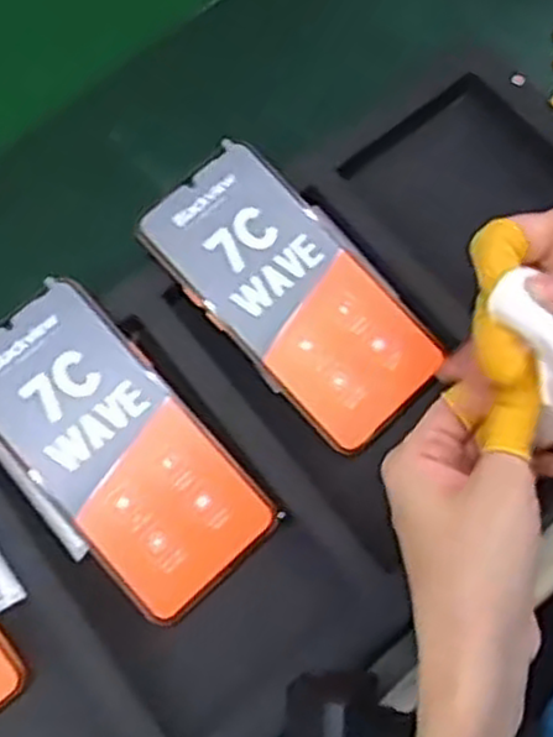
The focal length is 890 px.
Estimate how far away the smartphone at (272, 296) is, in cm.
45.9
